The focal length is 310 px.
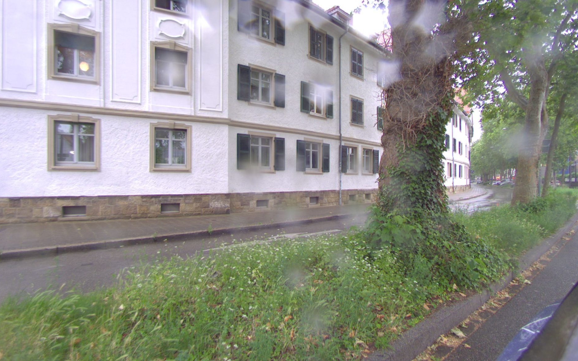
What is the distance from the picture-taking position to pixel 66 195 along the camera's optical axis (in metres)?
10.4

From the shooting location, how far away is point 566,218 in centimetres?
896

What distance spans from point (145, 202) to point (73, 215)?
231 cm

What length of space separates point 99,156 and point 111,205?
172cm

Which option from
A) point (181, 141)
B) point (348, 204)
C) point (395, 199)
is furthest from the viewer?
point (348, 204)

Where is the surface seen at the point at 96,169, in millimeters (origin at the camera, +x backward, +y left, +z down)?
(-10771, 6810, -381)

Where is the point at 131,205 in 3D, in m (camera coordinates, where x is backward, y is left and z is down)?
(-11.20, 5.78, 0.89)

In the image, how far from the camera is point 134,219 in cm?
1093

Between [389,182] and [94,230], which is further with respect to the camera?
[94,230]

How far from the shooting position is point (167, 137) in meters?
12.0

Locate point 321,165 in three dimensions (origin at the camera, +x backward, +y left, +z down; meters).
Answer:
(-16.72, -1.78, -0.76)

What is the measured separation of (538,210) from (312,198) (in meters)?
9.69

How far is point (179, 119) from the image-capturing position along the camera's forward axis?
39.1ft

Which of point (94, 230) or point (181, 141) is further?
point (181, 141)

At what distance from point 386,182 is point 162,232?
6555mm

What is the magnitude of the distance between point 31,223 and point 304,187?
1095cm

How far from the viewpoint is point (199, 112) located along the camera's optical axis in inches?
483

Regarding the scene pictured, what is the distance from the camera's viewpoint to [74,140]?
10.7 m

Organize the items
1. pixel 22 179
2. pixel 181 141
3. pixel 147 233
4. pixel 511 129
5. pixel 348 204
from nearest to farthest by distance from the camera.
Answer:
pixel 147 233
pixel 22 179
pixel 181 141
pixel 348 204
pixel 511 129

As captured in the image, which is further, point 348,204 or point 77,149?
point 348,204

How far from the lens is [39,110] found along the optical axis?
10.1m

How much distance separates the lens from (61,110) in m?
10.3

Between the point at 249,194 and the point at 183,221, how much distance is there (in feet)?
12.0
